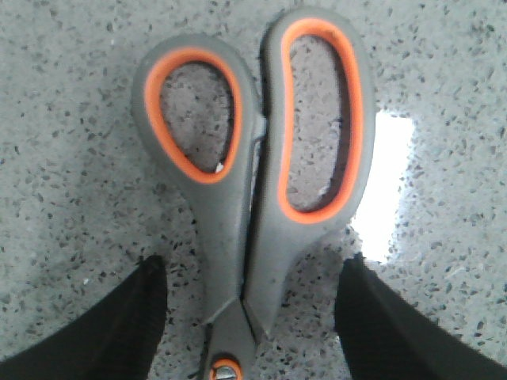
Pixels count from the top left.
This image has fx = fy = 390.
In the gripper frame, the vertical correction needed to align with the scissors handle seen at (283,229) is 0.5 inches up.
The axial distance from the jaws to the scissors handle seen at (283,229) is 0.5 inches.
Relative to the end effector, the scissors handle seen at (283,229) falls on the right.
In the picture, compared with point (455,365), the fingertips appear higher.
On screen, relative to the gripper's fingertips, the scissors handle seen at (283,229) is higher.
